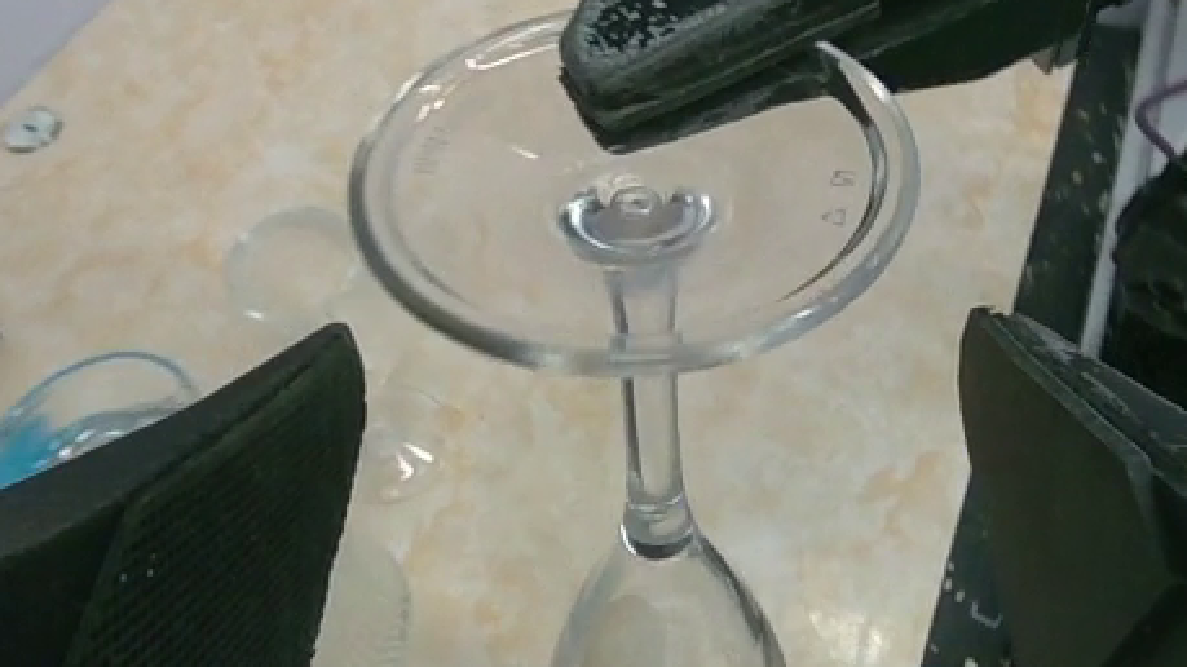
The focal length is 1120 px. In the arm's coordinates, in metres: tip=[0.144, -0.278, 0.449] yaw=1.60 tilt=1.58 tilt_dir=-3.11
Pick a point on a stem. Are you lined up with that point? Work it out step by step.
Stem: at (645, 288)
Going straight down, the gripper lands at: (675, 343)
Gap right in the image ≈ -0.002 m
Gap up in the image ≈ -0.006 m (as if seen from straight overhead; perspective puts the point's pixel above the landing spot)
Image right, in the arm's axes = (cos(yaw), sin(yaw)) = (cos(1.60), sin(1.60)) = (-0.029, 1.000)
Image up, in the arm's axes = (-sin(yaw), cos(yaw)) = (-1.000, -0.029)
Move = gap right * image right + gap up * image up = -0.002 * (-0.029, 1.000) + (-0.006) * (-1.000, -0.029) = (0.006, -0.002) m
Goal = tip + move = (0.144, -0.278) + (0.006, -0.002) = (0.150, -0.280) m
Distance to move = sqrt(0.006^2 + (-0.002)^2) = 0.006 m
Lined up (within 0.02 m)? 0.006 < 0.02, so yes
